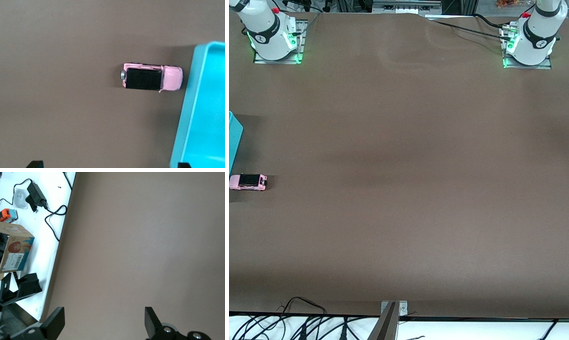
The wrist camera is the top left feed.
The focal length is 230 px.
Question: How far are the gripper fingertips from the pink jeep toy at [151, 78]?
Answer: 0.307m

